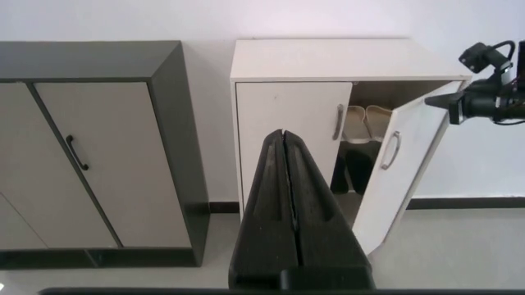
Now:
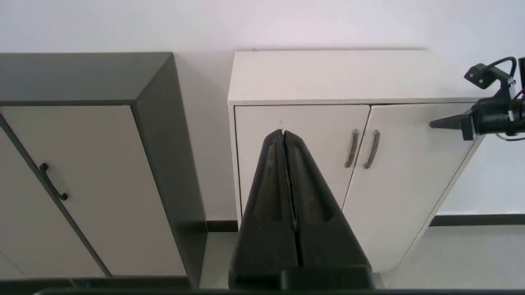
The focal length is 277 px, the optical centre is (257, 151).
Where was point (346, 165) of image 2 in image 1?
[333, 138]
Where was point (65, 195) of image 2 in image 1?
[86, 166]
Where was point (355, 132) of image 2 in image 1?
[340, 107]
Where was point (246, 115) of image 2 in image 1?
[246, 91]
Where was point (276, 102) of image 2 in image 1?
[272, 79]
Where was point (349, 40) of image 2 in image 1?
[339, 30]
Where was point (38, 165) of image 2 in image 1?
[64, 137]
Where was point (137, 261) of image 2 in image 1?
[147, 232]
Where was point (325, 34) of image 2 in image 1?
[317, 24]
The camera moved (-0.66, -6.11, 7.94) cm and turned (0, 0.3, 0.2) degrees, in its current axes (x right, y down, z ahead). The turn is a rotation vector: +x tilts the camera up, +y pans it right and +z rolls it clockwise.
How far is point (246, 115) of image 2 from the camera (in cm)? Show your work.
Same point in image 1: (246, 91)
Lens distortion: small
With the camera's turn undone = (246, 91) rotated by (0, -0.3, -0.2) degrees = (244, 91)
Parallax in y = 91 − 115 = -24 px
Pixels from centre = 91 − 151 = -60 px
Depth = (focal length × move down − pixels from centre × move ahead) / parallax = (277 × (-6.11) − (-60) × 7.94) / (-24) = (-1692.47 − (-476.4)) / (-24) = -1216.07 / (-24) = 50.7 cm
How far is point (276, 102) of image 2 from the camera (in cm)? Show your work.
Same point in image 1: (272, 79)
Lens distortion: small
With the camera's turn undone = (272, 79) rotated by (0, -0.3, -0.2) degrees = (270, 79)
Parallax in y = 79 − 102 = -23 px
Pixels from centre = 79 − 151 = -72 px
Depth = (focal length × move down − pixels from centre × move ahead) / parallax = (277 × (-6.11) − (-72) × 7.94) / (-23) = (-1692.47 − (-571.68)) / (-23) = -1120.79 / (-23) = 48.7 cm
